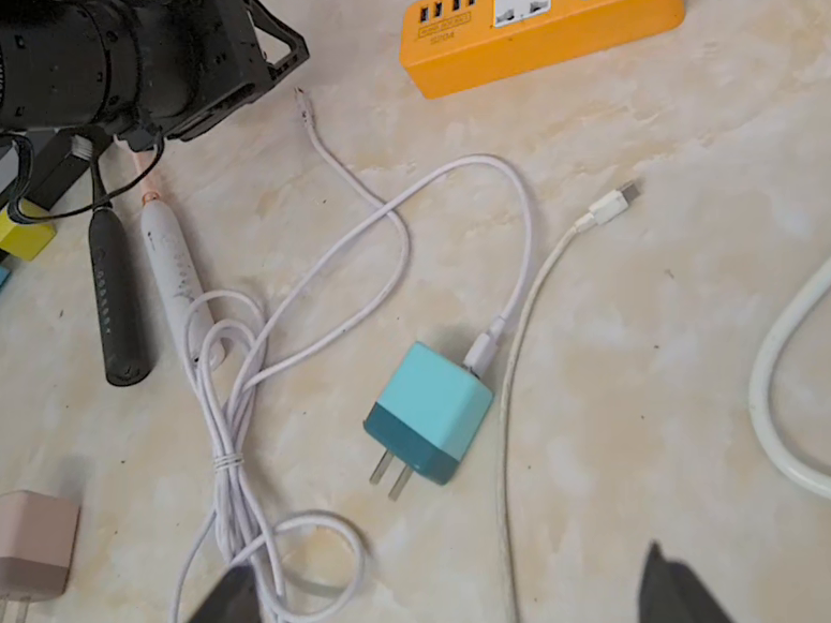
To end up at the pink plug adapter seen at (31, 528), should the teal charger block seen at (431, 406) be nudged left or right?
Left.
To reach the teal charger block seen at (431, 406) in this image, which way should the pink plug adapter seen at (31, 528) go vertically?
Up.
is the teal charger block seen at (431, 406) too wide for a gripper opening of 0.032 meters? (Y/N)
Y.
